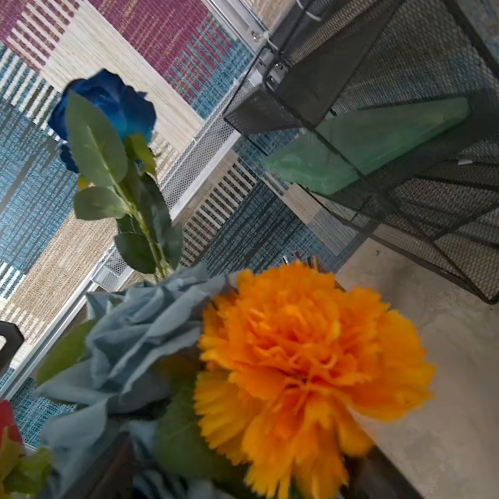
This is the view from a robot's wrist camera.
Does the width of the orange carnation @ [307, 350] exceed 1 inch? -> Yes.
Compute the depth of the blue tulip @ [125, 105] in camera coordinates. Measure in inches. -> About 8.5 inches.
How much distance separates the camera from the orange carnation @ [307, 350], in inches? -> About 3.3 inches.
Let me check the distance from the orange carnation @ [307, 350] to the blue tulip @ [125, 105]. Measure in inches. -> About 8.2 inches.
